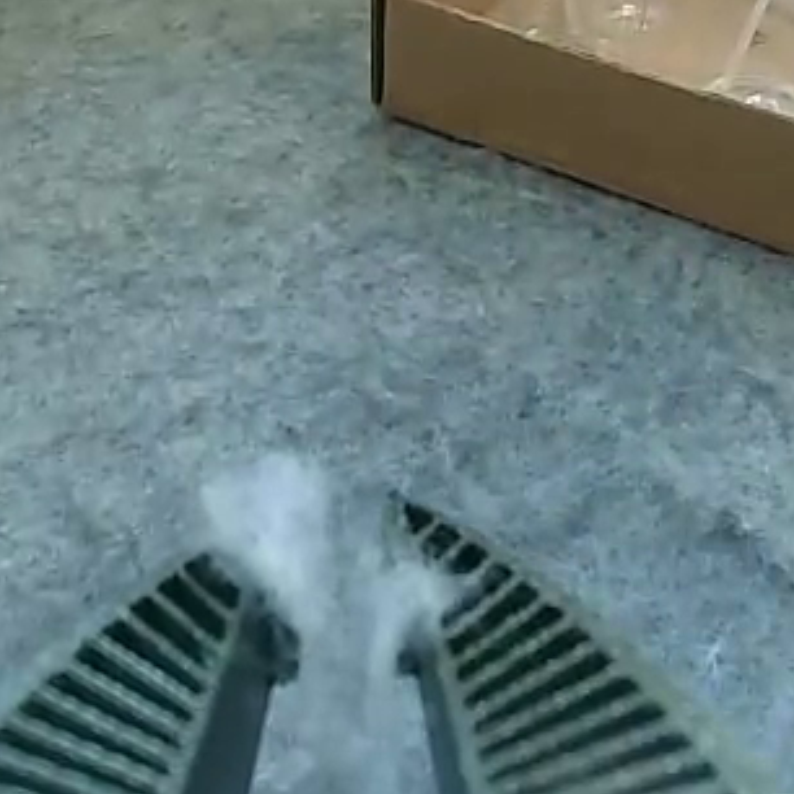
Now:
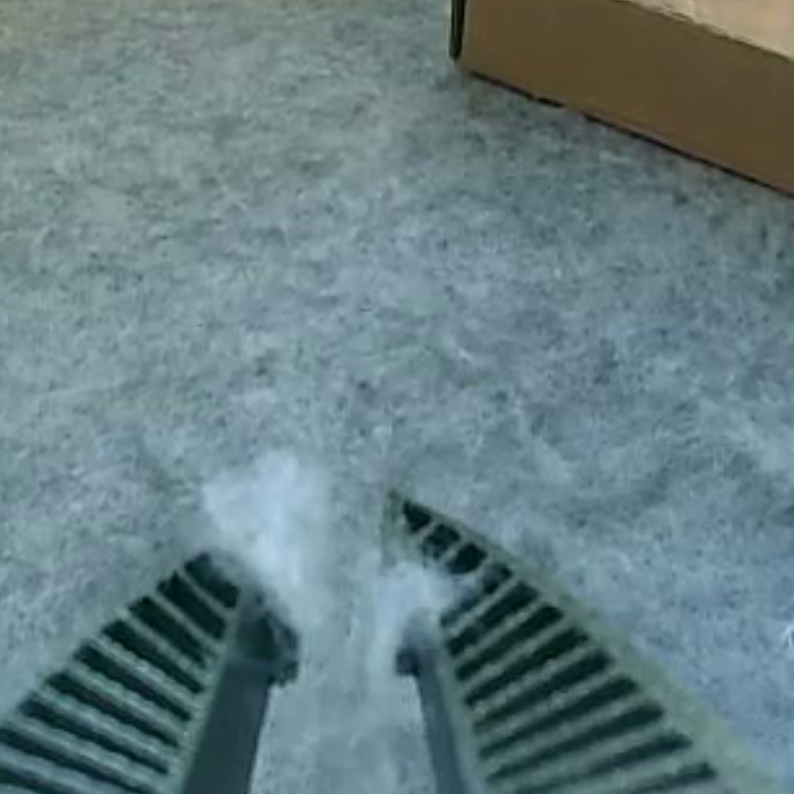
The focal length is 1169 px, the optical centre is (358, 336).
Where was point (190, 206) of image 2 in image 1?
[116, 258]
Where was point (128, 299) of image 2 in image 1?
[55, 353]
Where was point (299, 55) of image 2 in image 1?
[223, 106]
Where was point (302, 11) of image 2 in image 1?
[225, 62]
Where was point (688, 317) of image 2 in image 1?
[608, 349]
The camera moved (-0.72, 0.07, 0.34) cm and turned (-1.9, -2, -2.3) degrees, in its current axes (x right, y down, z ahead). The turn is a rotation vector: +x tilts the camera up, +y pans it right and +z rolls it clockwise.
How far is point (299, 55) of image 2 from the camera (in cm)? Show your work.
Match in image 1: (223, 106)
Lens distortion: small
Without the rotation = (223, 106) rotated by (1.9, 2, 2.3) degrees = (274, 62)
Parallax in x = 274 - 299 = -25 px
Pixels from centre = 274 - 358 = -84 px
Depth = (focal length * move right - pixels from centre * move ahead) / parallax = (1169 * (-0.72) - (-84) * 0.34) / (-25) = (-841.68 - (-28.56)) / (-25) = -813.12 / (-25) = 32.5 cm
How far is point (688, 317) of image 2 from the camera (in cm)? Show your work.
Match in image 1: (608, 349)
Lens distortion: small
Without the rotation = (608, 349) rotated by (1.9, 2, 2.3) degrees = (651, 321)
Parallax in x = 651 - 688 = -37 px
Pixels from centre = 651 - 358 = 293 px
Depth = (focal length * move right - pixels from centre * move ahead) / parallax = (1169 * (-0.72) - 293 * 0.34) / (-37) = (-841.68 - 99.62) / (-37) = -941.3 / (-37) = 25.4 cm
